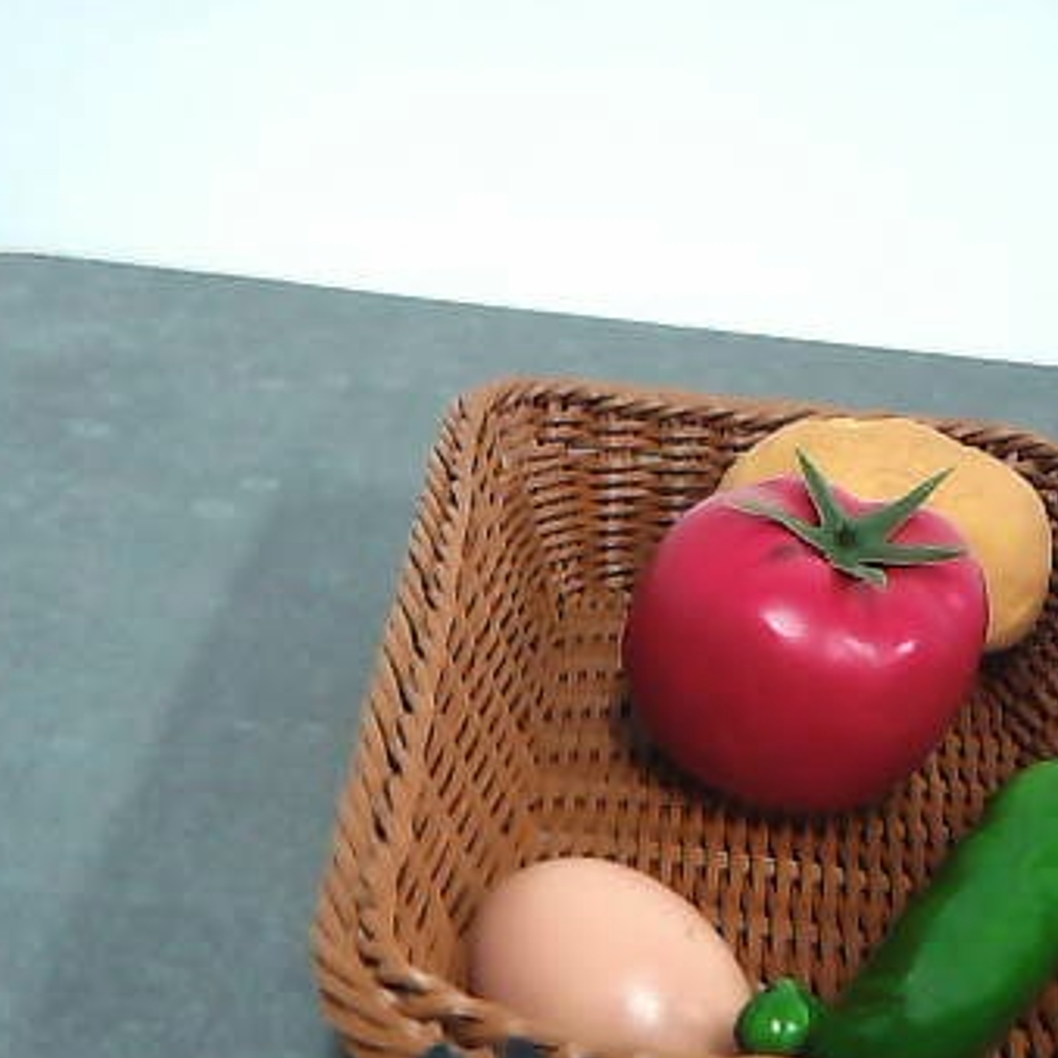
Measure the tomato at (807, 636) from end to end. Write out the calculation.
Real size: about 7.7 cm
Opposite edges: (632, 610), (977, 662)
Size in pixels = sqrt((977 - 632)^2 + (662 - 610)^2) = 349 px
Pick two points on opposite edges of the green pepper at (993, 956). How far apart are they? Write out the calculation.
Real size: about 2.9 cm
Opposite edges: (931, 884), (1030, 1000)
Size in pixels = sqrt((1030 - 931)^2 + (1000 - 884)^2) = 153 px
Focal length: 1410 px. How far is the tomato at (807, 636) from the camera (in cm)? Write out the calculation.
Depth = focal length * real size / size in pixels = 1410 * 7.7 / 349 = 31.1 cm
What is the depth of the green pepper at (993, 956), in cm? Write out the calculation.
Depth = focal length * real size / size in pixels = 1410 * 2.9 / 153 = 26.7 cm
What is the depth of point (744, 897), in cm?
31.4
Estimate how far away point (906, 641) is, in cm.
30.3
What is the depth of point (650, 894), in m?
0.267
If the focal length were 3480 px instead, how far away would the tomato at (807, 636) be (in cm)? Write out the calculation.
Depth = focal length * real size / size in pixels = 3480 * 7.7 / 349 = 76.8 cm
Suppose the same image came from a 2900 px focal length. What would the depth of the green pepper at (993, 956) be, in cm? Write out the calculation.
Depth = focal length * real size / size in pixels = 2900 * 2.9 / 153 = 55.0 cm
